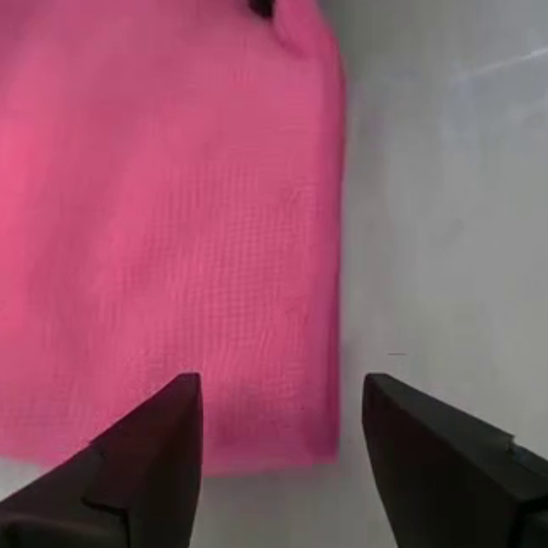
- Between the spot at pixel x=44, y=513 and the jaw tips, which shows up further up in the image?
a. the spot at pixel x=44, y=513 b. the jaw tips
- b.
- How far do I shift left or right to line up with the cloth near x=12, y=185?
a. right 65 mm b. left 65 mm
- b.
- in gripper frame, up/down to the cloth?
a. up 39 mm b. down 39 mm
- a.
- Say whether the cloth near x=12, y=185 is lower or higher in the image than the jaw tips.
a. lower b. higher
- b.
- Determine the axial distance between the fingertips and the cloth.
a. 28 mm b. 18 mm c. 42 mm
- c.
